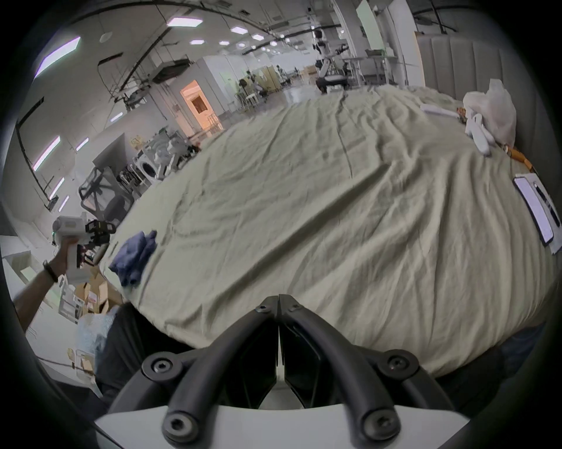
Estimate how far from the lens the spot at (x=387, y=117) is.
Approximately 35 cm.
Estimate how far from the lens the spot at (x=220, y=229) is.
Approximately 30 cm.
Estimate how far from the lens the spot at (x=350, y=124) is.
Approximately 39 cm.
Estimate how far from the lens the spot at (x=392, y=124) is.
Approximately 32 cm.
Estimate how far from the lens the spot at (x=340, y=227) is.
Approximately 21 cm.
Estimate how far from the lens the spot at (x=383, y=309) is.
Approximately 13 cm.
